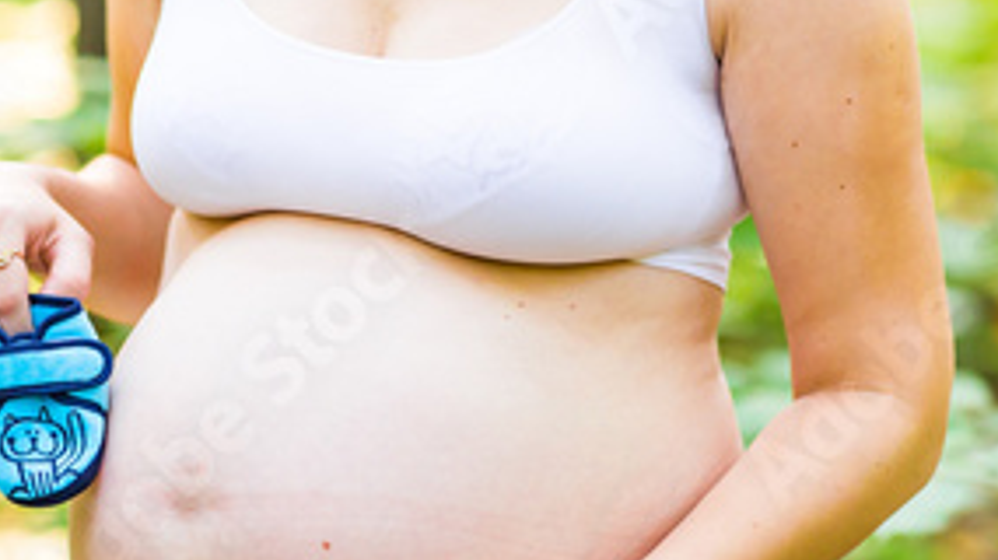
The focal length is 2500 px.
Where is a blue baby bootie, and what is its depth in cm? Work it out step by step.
Pixel: (47, 404)
Edges: (40, 505), (54, 299)
Apparent size = sqrt((54 - 40)^2 + (505 - 299)^2) = 206 px
True size ≈ 9.5 cm
Depth = focal length * true size / apparent size = 2500 * 9.5 / 206 = 115.3 cm
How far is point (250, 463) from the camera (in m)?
1.155
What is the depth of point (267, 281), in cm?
117.8
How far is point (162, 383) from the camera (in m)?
1.182
